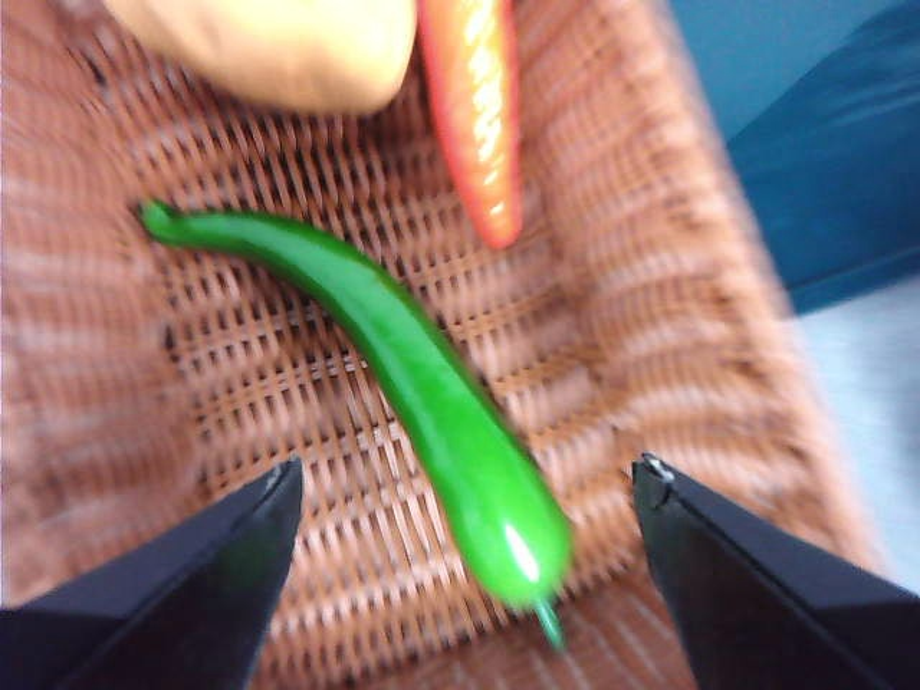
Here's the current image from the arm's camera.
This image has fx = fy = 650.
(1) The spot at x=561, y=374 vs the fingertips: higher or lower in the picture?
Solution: In the picture, the spot at x=561, y=374 appears higher than the fingertips.
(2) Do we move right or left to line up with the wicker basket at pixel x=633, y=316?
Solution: From what I can see, right.
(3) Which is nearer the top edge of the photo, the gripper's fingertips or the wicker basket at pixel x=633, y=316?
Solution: The wicker basket at pixel x=633, y=316 is nearer the top of the photo than the gripper's fingertips.
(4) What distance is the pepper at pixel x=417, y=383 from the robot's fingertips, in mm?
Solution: 64 mm.
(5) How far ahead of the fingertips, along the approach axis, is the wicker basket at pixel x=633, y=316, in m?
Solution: Looks like 0.10 m.
